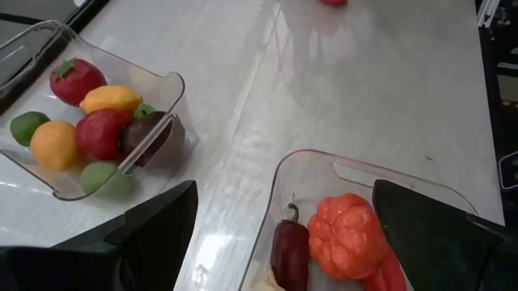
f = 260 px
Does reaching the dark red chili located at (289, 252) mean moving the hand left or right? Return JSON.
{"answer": "right"}
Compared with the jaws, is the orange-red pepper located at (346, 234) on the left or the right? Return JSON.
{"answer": "right"}
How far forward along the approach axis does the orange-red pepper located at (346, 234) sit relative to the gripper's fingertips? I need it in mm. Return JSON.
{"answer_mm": 94}
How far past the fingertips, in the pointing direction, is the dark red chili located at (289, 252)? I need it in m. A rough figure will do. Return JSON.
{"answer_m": 0.12}
